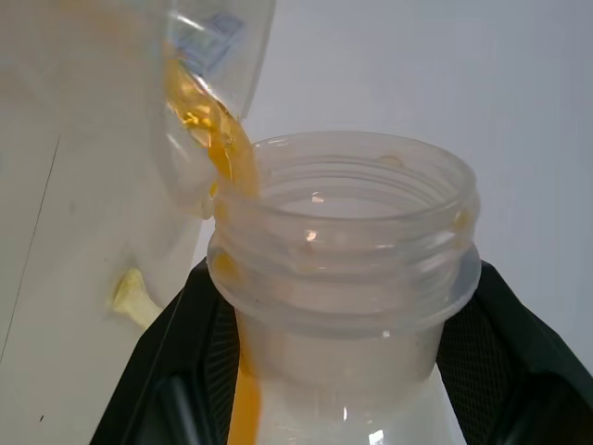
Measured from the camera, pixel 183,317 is 0.07 meters away.
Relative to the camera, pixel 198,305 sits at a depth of 0.07 meters.
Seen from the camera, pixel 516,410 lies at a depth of 0.06 meters.
